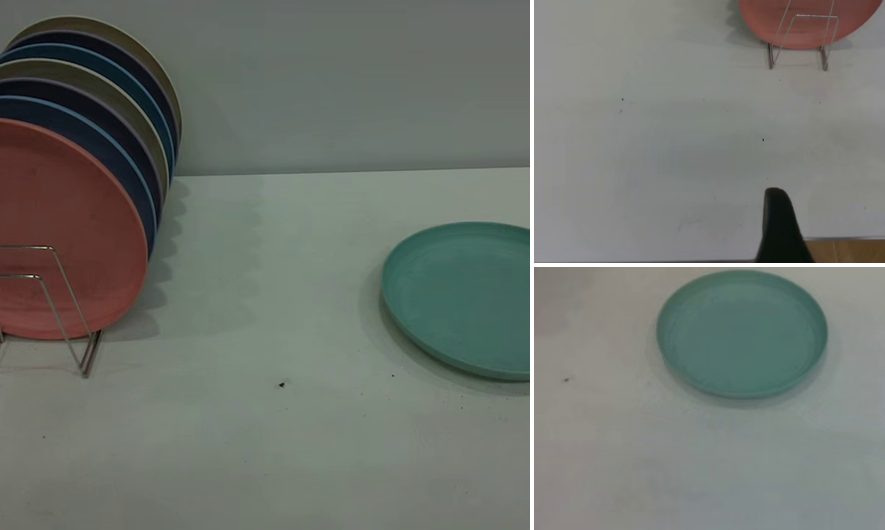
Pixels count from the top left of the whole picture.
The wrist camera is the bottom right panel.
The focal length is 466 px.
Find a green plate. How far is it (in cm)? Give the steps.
Pixel: (743, 333)
Endpoints: (656, 334), (827, 334)
Span in the image = 827 - 656 = 171 px
Physical span ~ 20.7 cm
Distance from the camera = focal length * physical span / span in the image = 466 * 20.7 / 171 = 56.4 cm
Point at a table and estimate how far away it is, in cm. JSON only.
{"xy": [765, 497], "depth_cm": 47.2}
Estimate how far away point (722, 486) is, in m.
0.477
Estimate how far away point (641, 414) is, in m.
0.518
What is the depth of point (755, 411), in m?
0.527
